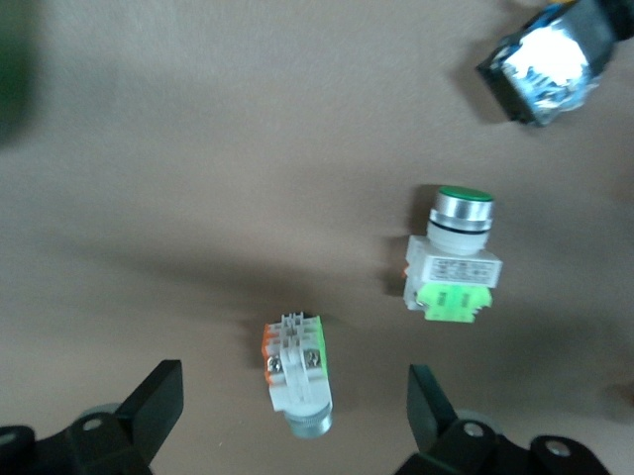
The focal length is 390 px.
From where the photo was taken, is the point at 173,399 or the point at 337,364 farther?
the point at 337,364

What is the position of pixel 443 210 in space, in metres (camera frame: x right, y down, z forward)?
(0.057, -0.015, 0.178)

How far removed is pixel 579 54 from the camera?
0.485 ft

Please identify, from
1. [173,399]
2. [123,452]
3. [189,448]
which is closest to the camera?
[123,452]

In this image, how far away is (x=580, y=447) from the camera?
0.312 feet

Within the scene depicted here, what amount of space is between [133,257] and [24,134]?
0.074 m

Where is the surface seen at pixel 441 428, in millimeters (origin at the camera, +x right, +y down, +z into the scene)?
(36, 55, 113)

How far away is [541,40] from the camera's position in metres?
0.147

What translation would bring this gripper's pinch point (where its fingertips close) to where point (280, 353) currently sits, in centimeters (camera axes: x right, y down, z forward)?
(-0.9, -0.8, 2.3)

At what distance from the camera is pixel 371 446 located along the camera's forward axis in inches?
9.96

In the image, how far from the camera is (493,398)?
0.798 feet

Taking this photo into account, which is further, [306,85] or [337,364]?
[337,364]

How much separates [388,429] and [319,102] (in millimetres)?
205

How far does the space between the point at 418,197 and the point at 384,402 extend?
0.433ft

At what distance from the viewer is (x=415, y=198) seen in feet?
0.643

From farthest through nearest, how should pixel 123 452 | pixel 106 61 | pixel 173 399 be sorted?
pixel 106 61 > pixel 173 399 > pixel 123 452

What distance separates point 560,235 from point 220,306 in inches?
7.45

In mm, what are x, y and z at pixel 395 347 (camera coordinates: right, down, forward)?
(45, 63, 227)

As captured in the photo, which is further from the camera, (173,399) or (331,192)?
(331,192)

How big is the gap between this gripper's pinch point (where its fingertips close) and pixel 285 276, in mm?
62

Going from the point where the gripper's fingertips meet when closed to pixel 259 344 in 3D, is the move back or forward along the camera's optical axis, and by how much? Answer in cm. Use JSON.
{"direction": "forward", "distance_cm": 5.8}

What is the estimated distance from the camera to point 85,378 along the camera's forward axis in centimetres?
22.5

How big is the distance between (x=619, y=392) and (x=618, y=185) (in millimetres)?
140

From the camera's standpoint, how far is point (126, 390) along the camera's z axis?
230 millimetres

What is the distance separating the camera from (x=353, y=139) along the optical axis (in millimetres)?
184

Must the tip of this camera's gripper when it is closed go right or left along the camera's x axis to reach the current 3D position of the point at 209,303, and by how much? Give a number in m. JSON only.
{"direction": "left", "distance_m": 0.051}

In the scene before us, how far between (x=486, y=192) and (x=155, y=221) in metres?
0.170
